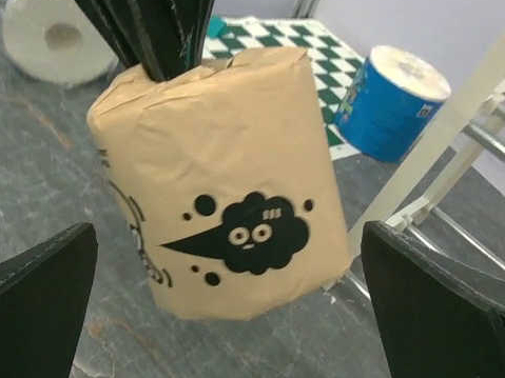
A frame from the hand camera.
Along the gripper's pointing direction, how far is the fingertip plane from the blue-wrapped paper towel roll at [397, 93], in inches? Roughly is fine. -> about 13 in
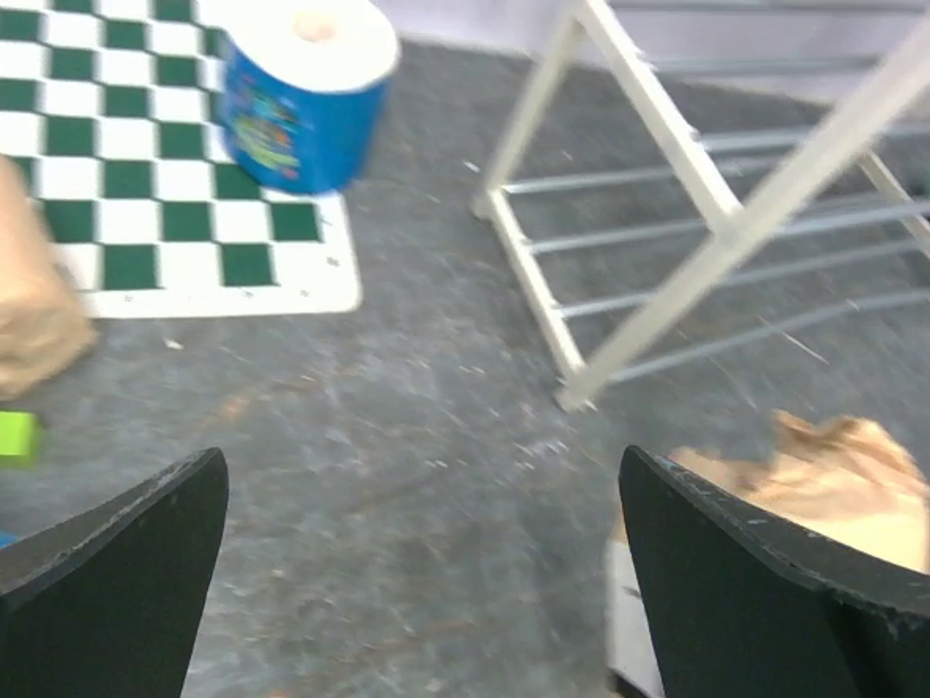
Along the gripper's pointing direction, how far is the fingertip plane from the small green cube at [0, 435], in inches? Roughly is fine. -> about 5 in
